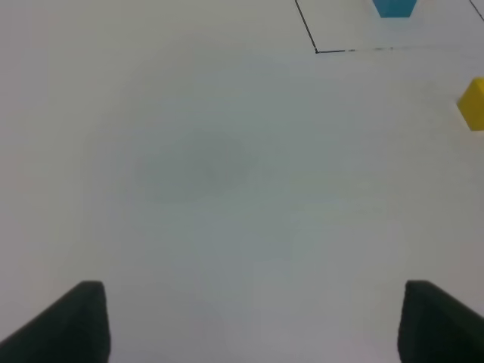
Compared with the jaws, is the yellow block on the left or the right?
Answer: right
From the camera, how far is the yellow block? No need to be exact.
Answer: 47 centimeters
